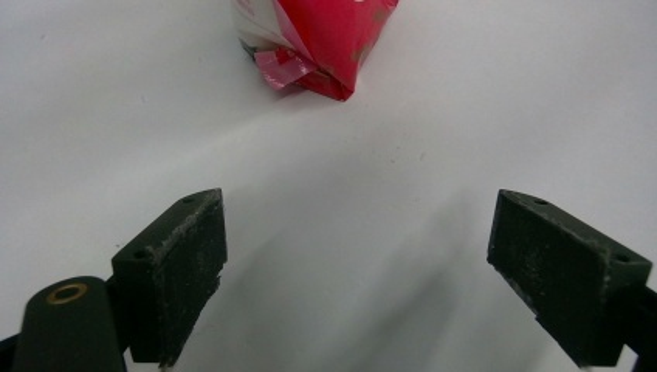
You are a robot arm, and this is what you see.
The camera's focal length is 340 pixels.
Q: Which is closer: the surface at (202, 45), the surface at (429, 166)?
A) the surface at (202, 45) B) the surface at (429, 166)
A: B
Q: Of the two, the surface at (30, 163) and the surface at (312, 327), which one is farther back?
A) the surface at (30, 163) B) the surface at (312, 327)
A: A
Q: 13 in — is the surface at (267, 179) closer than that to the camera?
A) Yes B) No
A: A
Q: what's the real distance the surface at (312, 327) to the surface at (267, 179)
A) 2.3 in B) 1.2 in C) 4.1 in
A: A
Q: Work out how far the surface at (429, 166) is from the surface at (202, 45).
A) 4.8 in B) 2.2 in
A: A
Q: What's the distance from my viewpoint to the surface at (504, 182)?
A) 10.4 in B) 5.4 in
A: B
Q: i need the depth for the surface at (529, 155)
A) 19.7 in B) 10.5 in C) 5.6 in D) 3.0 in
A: C
